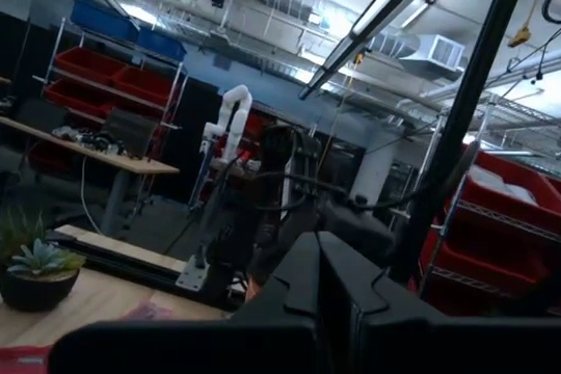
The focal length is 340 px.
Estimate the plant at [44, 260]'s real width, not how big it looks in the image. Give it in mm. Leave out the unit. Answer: 47
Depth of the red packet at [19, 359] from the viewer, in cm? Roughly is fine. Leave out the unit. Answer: 40
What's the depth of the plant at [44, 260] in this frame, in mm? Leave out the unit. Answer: 470
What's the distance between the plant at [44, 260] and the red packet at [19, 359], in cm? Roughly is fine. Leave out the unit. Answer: 13
